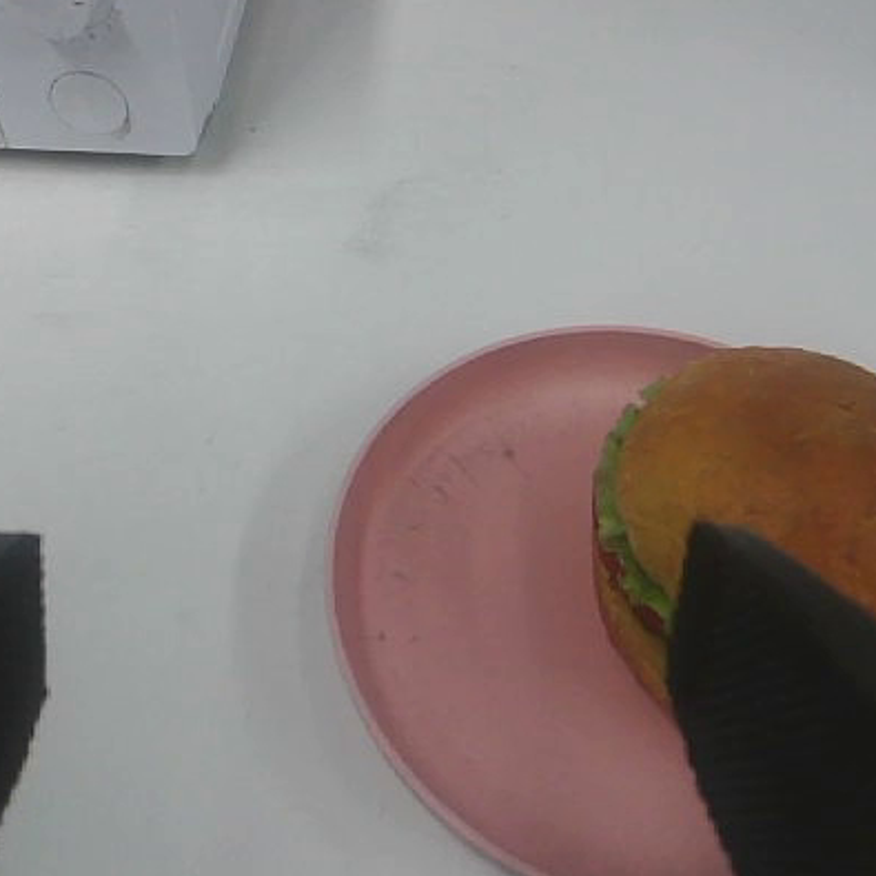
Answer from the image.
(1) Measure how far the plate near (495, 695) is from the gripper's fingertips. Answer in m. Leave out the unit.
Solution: 0.265
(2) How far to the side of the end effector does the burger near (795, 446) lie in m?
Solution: 0.122 to the right
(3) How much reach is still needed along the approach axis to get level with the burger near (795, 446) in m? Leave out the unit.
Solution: 0.167
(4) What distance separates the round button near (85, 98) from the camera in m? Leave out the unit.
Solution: 0.508
